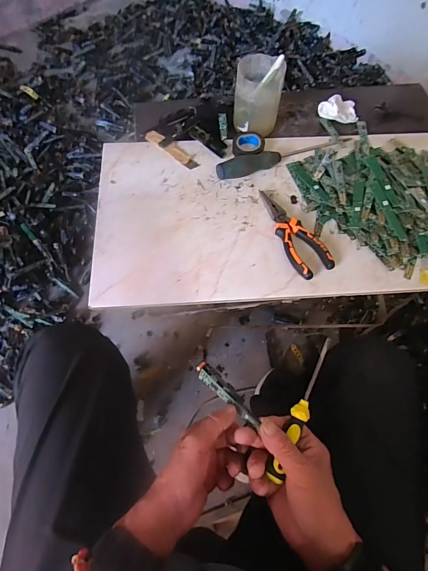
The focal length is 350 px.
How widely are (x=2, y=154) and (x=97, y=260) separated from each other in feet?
2.692

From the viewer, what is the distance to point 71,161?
3.474 ft

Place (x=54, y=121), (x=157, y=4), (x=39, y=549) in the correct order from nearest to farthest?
(x=39, y=549) < (x=54, y=121) < (x=157, y=4)

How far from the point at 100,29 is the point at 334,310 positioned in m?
1.332

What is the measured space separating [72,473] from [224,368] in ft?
1.737

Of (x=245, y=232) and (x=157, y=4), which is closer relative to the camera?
(x=245, y=232)

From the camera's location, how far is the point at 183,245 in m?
0.493

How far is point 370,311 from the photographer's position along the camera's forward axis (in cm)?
87.3

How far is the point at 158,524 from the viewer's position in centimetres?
30.5

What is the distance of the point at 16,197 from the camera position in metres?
0.944

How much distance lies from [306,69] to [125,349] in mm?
1099

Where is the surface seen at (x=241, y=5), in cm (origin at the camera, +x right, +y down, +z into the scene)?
(10.3, -105.9, 132.3)

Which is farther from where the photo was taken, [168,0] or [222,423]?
[168,0]

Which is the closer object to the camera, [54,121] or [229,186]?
[229,186]

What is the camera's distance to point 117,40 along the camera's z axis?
1.296 m

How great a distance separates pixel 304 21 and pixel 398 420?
4.478 ft

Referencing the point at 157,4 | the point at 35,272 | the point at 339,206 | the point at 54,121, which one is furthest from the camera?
the point at 157,4

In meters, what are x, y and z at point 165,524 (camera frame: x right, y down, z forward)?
(-0.043, 0.210, 0.309)

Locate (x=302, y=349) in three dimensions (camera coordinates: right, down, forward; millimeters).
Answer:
(224, 162, 884)

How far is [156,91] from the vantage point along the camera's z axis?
1.229m

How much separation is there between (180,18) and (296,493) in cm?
154.7

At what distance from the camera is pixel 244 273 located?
480mm

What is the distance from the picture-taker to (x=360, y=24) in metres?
1.130
